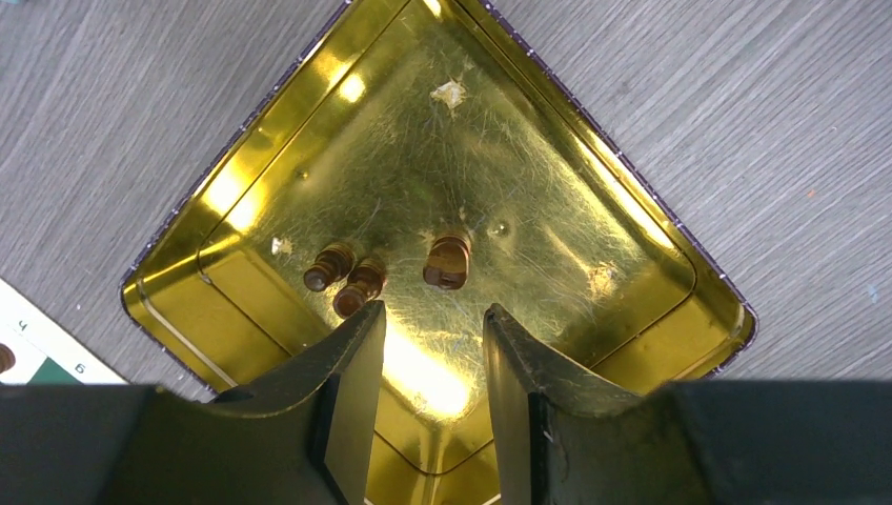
How far from the tips of my gripper is the green-and-white checked board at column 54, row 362? In cm, please. Reply in plain English. roughly 23.7 cm
How far is the fingertip position from the gold tray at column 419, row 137? In cm, please. Reply in plain English. Looks like 8.2 cm.
